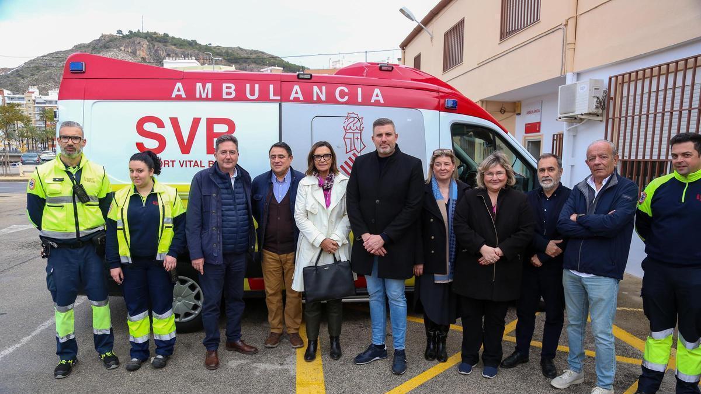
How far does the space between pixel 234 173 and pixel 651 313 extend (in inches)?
123

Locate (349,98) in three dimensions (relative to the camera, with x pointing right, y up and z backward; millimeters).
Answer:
(-8, 890, -3771)

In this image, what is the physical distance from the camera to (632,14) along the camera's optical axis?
5621mm

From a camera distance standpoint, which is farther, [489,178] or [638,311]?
[638,311]

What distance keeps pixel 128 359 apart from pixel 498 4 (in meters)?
10.1

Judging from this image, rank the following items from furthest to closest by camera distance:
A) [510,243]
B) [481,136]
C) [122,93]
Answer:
[481,136] → [122,93] → [510,243]

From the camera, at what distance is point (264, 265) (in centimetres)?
346

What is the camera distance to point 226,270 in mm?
3328

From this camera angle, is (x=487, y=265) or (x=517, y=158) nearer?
(x=487, y=265)

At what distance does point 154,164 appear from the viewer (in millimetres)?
3121

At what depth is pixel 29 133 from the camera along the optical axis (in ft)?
164

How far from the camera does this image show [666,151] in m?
5.12

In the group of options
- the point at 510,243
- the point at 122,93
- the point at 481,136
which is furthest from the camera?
the point at 481,136

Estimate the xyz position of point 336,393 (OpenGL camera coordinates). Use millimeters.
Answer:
(-99, -1352, -2863)

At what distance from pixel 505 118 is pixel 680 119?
576 centimetres

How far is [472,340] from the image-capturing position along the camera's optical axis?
310cm

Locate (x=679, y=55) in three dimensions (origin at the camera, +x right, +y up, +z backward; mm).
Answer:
(3983, 1711, -5031)

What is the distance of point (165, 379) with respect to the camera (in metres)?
3.02

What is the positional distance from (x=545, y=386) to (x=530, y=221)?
3.90ft

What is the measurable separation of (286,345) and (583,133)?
5.89m

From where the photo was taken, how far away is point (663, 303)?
2.71 m

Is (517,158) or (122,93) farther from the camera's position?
(517,158)

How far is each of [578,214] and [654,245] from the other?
0.51m
